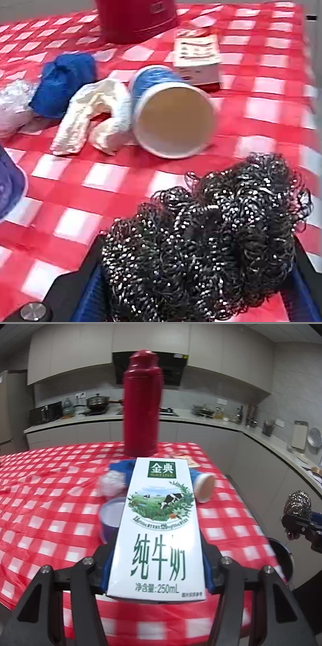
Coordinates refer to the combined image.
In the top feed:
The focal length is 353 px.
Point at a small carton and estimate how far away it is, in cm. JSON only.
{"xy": [199, 58], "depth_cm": 38.3}
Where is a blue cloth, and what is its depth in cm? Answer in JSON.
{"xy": [64, 84], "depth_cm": 37.0}
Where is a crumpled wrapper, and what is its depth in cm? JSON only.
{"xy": [77, 118], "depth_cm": 34.2}
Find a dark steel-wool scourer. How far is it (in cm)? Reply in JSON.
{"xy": [208, 245], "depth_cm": 9.1}
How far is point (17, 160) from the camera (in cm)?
33.9
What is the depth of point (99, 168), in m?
0.316
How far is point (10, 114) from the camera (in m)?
0.348
